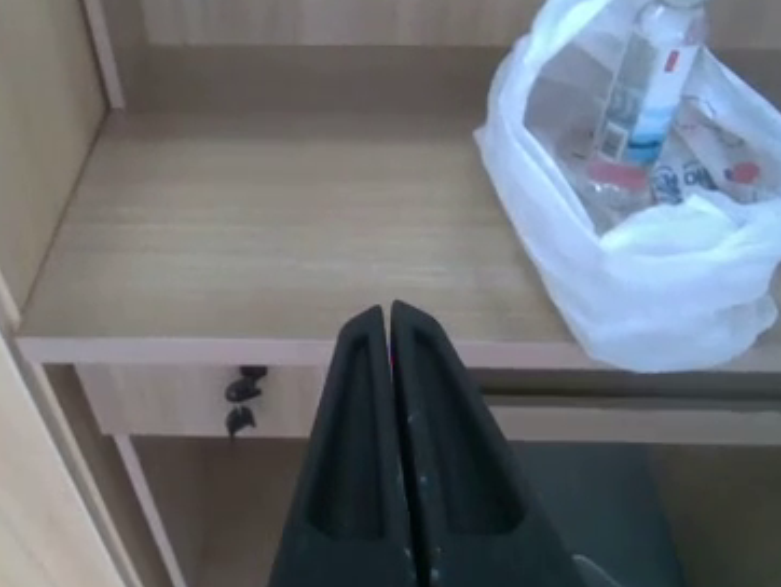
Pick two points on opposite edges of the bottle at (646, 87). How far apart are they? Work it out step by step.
Actual span ≈ 4.7 cm
Edges: (616, 77), (679, 98)
Span in the image = √((679 - 616)² + (98 - 77)²) = 66 px
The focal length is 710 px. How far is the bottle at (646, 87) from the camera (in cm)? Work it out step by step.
Distance = focal length · actual span / span in the image = 710 · 4.7 / 66 = 50.6 cm
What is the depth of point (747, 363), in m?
0.493
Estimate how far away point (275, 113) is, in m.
0.648
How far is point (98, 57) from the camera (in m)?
0.620
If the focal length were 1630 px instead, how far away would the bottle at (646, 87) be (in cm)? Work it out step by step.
Distance = focal length · actual span / span in the image = 1630 · 4.7 / 66 = 116.1 cm
